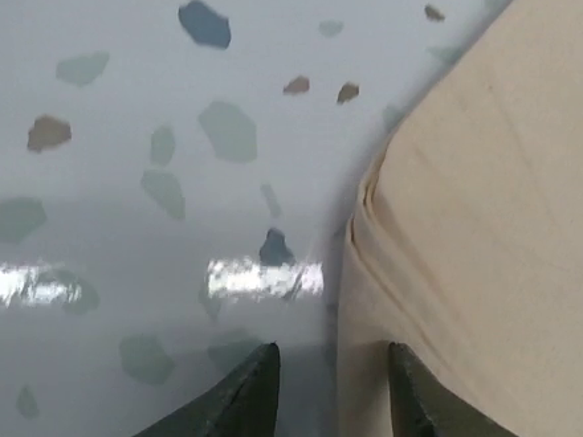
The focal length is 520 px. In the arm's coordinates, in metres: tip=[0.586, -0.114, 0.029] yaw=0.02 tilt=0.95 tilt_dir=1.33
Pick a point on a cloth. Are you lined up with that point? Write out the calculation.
Cloth: at (562, 235)
Where the gripper would land if lowered straight down: (323, 346)
Gap right in the image ~ 0.092 m
Gap up in the image ~ 0.039 m
Image right, in the arm's axes = (cos(yaw), sin(yaw)) = (cos(0.02), sin(0.02)) = (1.000, 0.020)
Image up, in the arm's axes = (-sin(yaw), cos(yaw)) = (-0.020, 1.000)
Move = gap right * image right + gap up * image up = 0.092 * (1.000, 0.020) + 0.039 * (-0.020, 1.000) = (0.091, 0.041) m
Target = tip + move = (0.586, -0.114) + (0.091, 0.041) = (0.677, -0.073) m
Distance to move = sqrt(0.091**2 + 0.041**2) = 0.100 m
Lined up (within 0.02 m)? 0.100 >= 0.02, so no
